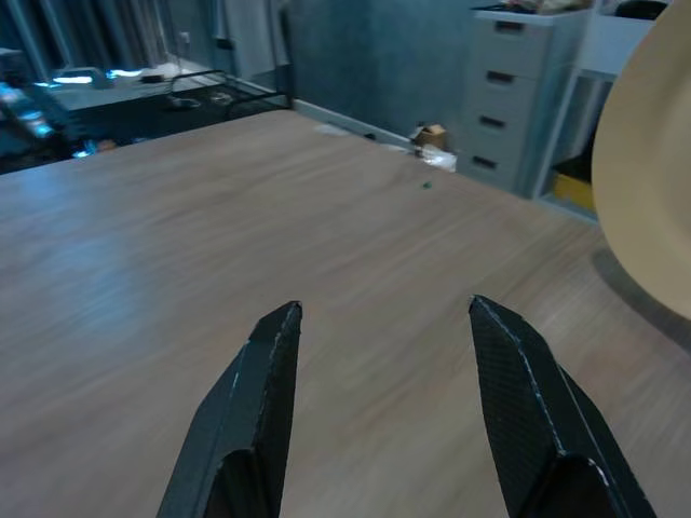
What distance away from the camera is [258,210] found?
1.387ft

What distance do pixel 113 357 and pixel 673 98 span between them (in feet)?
1.322

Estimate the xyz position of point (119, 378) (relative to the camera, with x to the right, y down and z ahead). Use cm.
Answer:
(-13.6, 7.1, 25.8)

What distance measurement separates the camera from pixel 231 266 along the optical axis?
0.350 metres

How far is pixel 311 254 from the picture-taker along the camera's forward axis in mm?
362

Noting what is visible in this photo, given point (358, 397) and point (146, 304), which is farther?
point (146, 304)

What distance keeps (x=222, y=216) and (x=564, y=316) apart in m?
0.300

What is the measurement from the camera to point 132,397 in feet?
0.808

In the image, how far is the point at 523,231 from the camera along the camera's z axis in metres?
0.385

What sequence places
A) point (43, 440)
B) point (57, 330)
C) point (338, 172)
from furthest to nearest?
point (338, 172) > point (57, 330) > point (43, 440)

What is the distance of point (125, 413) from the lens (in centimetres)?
23.8

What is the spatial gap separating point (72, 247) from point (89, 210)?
69 millimetres

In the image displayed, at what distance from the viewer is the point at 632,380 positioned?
0.256 meters

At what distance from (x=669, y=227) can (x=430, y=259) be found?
0.550ft

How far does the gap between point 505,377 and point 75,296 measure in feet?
1.078

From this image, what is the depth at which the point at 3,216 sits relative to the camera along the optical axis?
41.7 centimetres

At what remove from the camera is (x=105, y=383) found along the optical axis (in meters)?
0.254

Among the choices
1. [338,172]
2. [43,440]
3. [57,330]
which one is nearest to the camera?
[43,440]

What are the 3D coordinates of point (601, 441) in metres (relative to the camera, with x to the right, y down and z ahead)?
(0.040, 0.030, 0.071)

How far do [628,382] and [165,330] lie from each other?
0.938ft

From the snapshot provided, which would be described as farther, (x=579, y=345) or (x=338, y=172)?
(x=338, y=172)

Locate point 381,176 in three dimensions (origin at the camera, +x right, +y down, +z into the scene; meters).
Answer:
(0.034, -0.089, 0.484)
